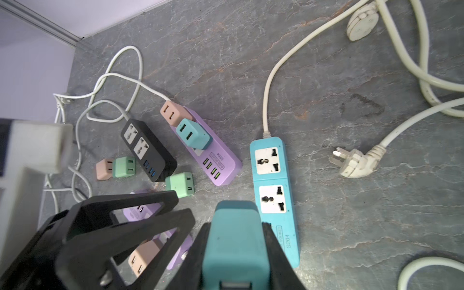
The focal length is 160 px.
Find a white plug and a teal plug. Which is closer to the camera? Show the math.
White plug: pixel (356, 164), depth ≈ 19.1 cm
Teal plug: pixel (195, 137), depth ≈ 23.7 cm
Compare the depths: 19.1 < 23.7
Closer to the camera: white plug
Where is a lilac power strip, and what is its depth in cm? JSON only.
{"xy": [216, 156], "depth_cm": 26.8}
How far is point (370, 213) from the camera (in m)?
0.205
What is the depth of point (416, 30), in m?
0.213
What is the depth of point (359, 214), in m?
0.209
